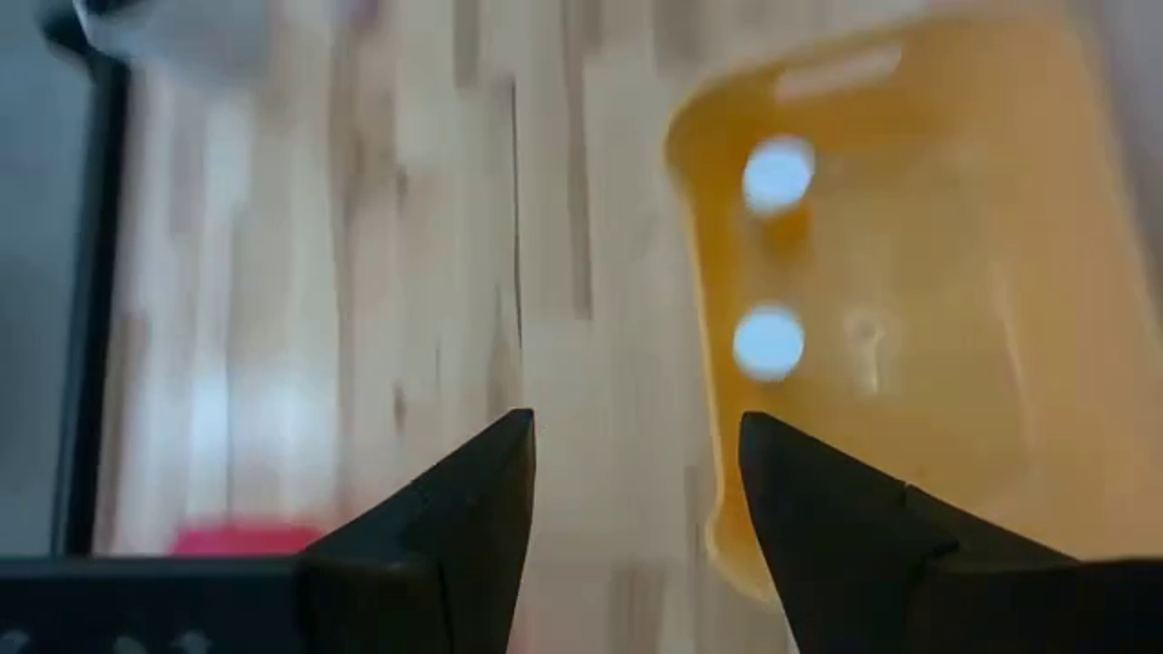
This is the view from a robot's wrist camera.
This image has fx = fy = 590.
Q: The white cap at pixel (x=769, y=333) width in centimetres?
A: about 2.5 cm
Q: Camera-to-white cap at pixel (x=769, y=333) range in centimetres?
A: about 22.6 cm
